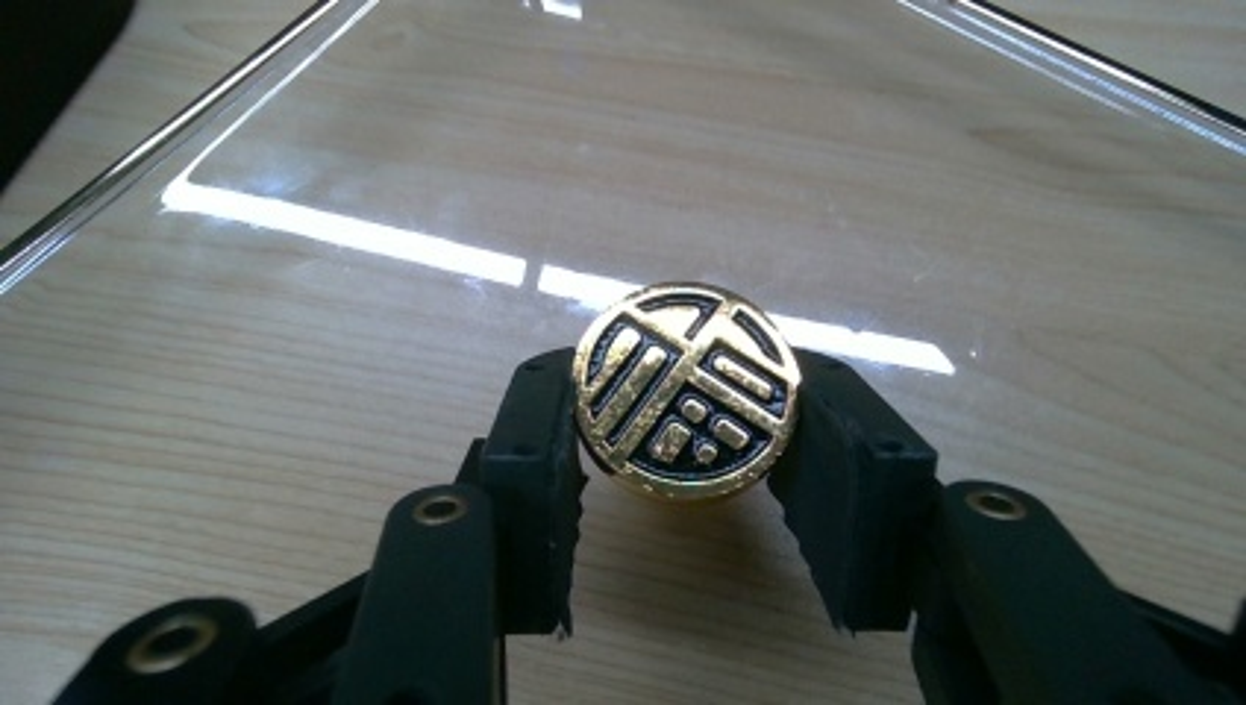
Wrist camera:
### 2.8 inches of clearance, enough for the round gold-and-black knob?
Yes

### What's the camera depth reading for the round gold-and-black knob? Use inches.
It's 3.5 inches away.

